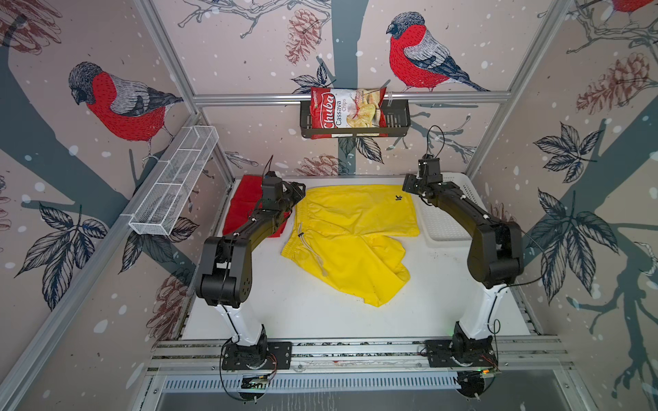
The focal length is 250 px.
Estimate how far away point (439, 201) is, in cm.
70.1
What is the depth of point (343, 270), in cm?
91.3
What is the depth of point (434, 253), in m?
0.970
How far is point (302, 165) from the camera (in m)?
1.256
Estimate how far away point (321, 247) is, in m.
0.966
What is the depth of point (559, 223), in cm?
76.0
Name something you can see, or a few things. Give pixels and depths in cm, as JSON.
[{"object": "red cassava chips bag", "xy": [331, 108], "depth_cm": 90.7}, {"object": "horizontal aluminium frame bar", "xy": [445, 96], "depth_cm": 96.0}]
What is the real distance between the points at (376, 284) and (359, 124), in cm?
57.4
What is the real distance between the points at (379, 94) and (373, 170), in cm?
45.1
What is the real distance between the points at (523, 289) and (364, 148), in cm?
84.6
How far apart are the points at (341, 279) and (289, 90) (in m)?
0.727
